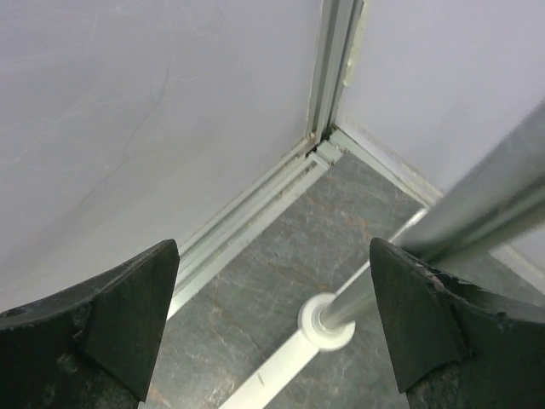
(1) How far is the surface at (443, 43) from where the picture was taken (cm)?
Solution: 31.1 centimetres
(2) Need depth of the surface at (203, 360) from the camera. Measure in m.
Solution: 0.351 metres
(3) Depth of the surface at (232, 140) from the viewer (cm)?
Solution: 38.7 centimetres
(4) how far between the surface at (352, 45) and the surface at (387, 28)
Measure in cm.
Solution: 5.5 centimetres
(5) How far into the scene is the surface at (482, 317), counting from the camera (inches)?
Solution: 2.7 inches
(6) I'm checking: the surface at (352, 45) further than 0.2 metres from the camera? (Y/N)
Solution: Y
